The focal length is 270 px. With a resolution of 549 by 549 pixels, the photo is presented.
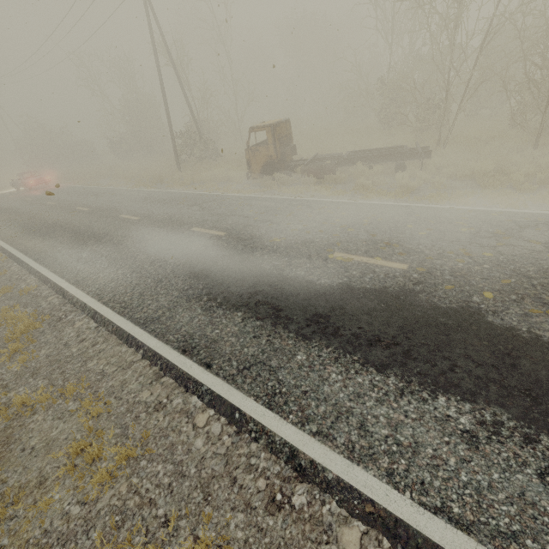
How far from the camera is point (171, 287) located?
602 centimetres

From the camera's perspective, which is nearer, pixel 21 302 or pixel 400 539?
pixel 400 539

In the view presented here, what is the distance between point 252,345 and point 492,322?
3.36 meters

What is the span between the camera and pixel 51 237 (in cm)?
1090

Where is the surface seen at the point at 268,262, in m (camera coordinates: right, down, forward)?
(-0.15, -0.28, 6.19)

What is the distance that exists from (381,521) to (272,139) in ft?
41.2

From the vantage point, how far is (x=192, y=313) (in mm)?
5129

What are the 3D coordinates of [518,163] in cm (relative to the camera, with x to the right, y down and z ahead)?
(870, -396, 979)

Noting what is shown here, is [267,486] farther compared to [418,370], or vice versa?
[418,370]

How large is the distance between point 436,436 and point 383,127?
23.2m

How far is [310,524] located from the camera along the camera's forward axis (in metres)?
2.48

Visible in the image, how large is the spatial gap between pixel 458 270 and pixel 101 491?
5943 mm

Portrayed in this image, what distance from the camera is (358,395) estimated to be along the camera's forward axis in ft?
10.6

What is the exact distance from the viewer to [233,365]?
3959 millimetres

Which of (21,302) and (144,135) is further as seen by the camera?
(144,135)

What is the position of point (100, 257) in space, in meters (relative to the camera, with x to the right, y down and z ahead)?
(-5.18, -0.50, 8.19)

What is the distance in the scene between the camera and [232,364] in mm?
3986

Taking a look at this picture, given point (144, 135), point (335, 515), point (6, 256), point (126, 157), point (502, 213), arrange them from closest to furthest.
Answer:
point (335, 515), point (502, 213), point (6, 256), point (144, 135), point (126, 157)

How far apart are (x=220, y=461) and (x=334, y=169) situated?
11597 mm

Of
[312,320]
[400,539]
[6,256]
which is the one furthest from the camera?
[6,256]

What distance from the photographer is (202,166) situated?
61.6ft

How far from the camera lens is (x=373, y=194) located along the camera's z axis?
31.0 ft
